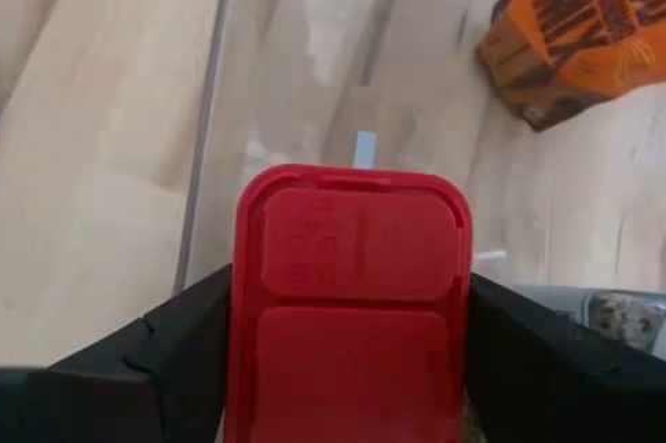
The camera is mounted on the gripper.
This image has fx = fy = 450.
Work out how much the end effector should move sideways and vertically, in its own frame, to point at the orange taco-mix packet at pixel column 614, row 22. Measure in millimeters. Move the gripper 100 mm right and 61 mm up.
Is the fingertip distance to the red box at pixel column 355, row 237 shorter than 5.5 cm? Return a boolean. true
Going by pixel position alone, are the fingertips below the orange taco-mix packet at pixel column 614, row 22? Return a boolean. True.
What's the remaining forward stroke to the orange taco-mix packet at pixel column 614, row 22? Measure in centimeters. Approx. 7.9 cm.
